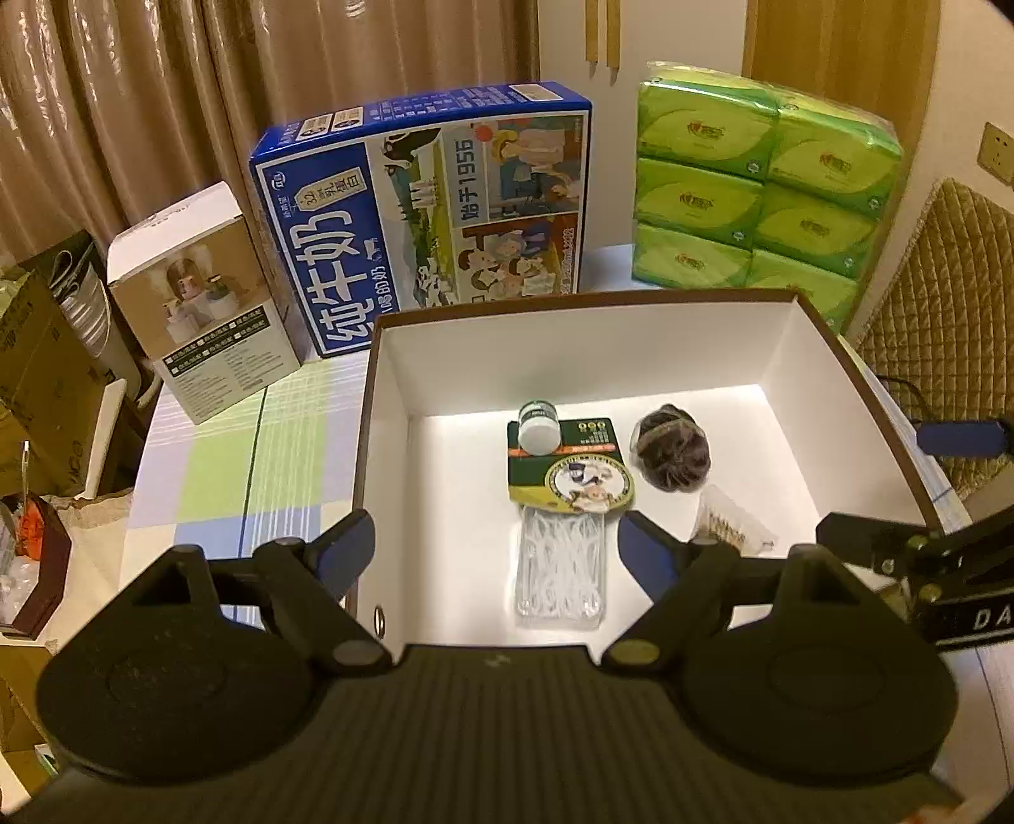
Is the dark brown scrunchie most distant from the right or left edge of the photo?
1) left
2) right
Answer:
1) left
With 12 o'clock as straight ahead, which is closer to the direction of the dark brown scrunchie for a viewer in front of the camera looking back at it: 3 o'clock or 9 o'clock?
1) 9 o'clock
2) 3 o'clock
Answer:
1) 9 o'clock
